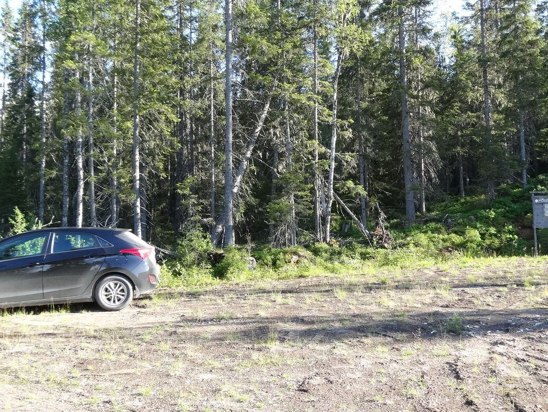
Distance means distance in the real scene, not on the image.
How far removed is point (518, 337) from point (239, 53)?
1705 centimetres

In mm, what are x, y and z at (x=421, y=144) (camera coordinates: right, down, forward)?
(8742, -3626, 23987)

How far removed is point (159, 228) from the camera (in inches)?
1017

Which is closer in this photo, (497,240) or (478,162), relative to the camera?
(497,240)

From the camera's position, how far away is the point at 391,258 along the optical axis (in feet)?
48.1

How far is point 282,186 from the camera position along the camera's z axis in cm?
2012

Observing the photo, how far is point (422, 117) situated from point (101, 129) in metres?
17.1

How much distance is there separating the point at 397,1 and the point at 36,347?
22630 mm

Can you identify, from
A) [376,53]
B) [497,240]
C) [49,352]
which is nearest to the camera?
[49,352]

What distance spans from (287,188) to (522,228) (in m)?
13.8

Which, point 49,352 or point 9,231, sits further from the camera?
point 9,231

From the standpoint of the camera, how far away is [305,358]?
4960 mm

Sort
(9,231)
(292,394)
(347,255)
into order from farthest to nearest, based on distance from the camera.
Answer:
(9,231)
(347,255)
(292,394)

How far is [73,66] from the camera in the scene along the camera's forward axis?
16.6 m

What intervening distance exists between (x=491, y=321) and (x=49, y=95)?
29975 mm

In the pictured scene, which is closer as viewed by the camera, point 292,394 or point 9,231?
point 292,394

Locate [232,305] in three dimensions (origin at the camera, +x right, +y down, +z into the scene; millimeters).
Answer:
(-776, 1901, 8133)

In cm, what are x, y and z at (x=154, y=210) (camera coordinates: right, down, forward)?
(-753, 27, 2707)

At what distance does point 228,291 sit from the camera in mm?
10021

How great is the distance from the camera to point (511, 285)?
8587mm

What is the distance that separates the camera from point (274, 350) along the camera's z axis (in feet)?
17.3

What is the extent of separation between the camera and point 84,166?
964 inches

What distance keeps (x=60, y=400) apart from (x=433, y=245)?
58.5 feet
